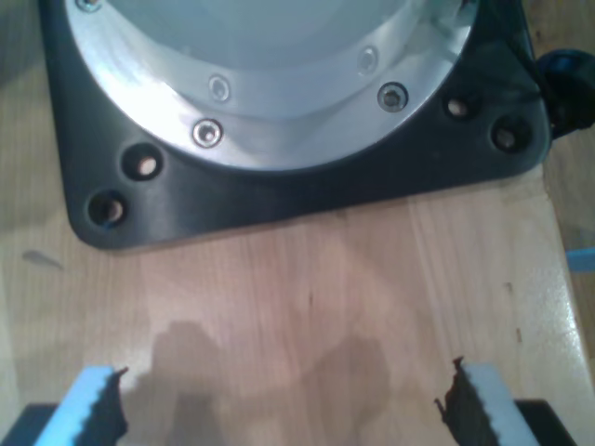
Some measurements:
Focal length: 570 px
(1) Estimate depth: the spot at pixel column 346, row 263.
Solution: 6.8 inches
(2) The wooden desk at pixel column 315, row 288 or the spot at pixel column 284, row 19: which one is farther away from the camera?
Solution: the wooden desk at pixel column 315, row 288
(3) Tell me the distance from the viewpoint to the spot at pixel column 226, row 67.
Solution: 4.2 inches
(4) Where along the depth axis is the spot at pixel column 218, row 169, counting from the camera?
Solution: 6.5 inches
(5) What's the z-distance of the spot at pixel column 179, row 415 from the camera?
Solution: 6.7 inches
